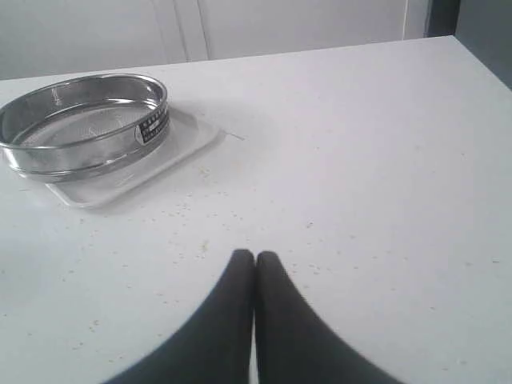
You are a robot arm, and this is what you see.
1. right of the claw: the white tray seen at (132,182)? Reply YES or NO.
NO.
2. Estimate how much forward motion is left before the fingertips come level with the white tray.
Roughly 30.1 centimetres.
